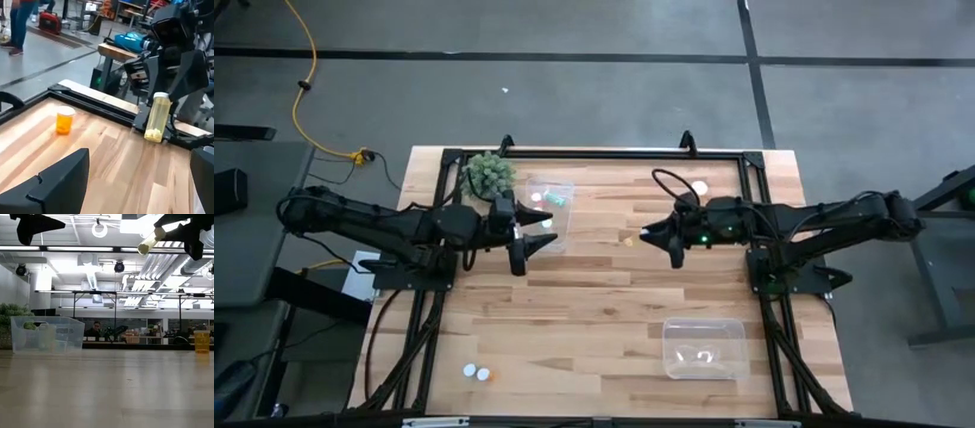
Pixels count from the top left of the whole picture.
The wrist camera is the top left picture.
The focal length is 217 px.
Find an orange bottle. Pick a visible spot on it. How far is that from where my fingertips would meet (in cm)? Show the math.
Where the fingertips would meet: pixel (144, 159), depth ~ 11.0 cm
Orange bottle: pixel (65, 121), depth ~ 57.1 cm
Ahead = object depth - fingertip depth = 57.1 - 11.0 = 46.1 cm
Right of the fingertips ~ -16.8 cm
Down from the fingertips ~ -1.9 cm
Distance = sqrt(ahead**2 + right**2 + down**2) = sqrt(46.1**2 + (-16.8)**2 + (-1.9)**2) = 49.1 cm
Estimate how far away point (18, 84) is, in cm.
256.3
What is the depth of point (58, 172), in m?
0.076
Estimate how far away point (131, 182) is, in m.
0.504
